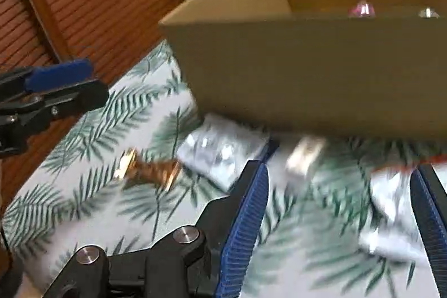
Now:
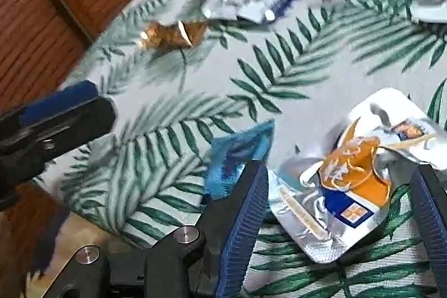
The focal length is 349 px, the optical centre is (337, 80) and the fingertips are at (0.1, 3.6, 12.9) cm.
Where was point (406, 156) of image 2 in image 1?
out of view
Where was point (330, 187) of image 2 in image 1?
out of view
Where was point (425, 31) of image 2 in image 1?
[370, 252]
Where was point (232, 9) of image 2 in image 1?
[203, 165]
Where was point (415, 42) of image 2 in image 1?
[359, 263]
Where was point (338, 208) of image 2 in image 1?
out of view
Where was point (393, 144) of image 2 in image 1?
out of view
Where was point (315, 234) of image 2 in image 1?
out of view
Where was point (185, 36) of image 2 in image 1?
[160, 175]
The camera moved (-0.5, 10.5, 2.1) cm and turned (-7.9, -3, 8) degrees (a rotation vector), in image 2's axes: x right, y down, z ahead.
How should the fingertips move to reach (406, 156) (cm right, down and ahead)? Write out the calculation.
Same point in image 1: out of view, so can't triangulate
Depth by eye ≈ 12.8 cm
Right of the camera = (x - centre x) * depth / focal length = (406 - 337) * 12.8 / 349 = 2.5 cm
Down from the camera = (y - centre y) * depth / focal length = (156 - 80) * 12.8 / 349 = 2.8 cm
Offset = (right, down, depth) - fingertips = (2.5, 2.8, 12.8) - (0.1, 3.6, 12.9) = (2.4, -0.8, -0.1) cm
Between the fingers? maybe
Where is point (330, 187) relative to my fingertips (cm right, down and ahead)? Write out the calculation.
Same point in image 1: out of view, so can't triangulate
Depth by eye ≈ 12.9 cm
Right of the camera ≈ -0.3 cm
Down from the camera ≈ 4.1 cm
Offset = (right, down, depth) - fingertips = (-0.3, 4.1, 12.9) - (0.1, 3.6, 12.9) = (-0.4, 0.5, 0.0) cm
Between the fingers? yes
